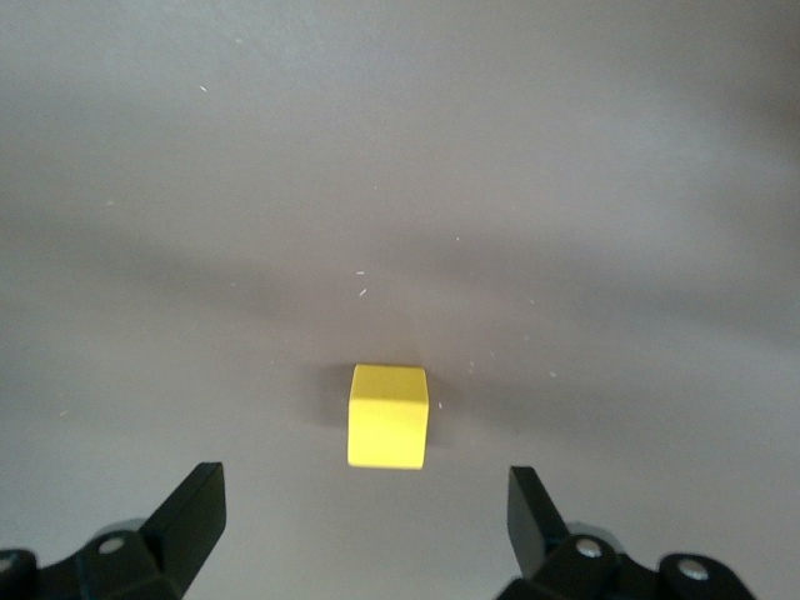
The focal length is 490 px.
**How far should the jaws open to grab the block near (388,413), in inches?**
1.9

